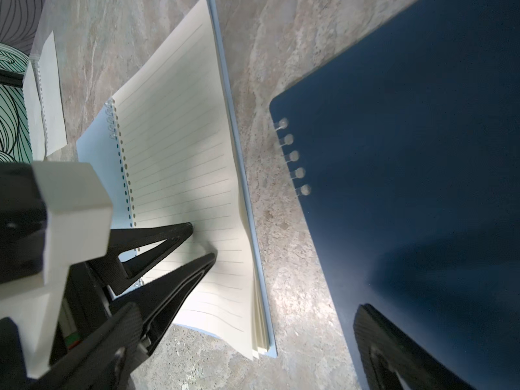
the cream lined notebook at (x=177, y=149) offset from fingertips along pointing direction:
14.1 centimeters.
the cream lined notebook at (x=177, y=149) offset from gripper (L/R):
Left by 6.4 centimeters.
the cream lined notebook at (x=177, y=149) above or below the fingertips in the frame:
Above.
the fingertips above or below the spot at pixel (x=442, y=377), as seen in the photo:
Above.
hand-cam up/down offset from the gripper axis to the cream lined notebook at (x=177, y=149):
Up by 2.9 centimeters.
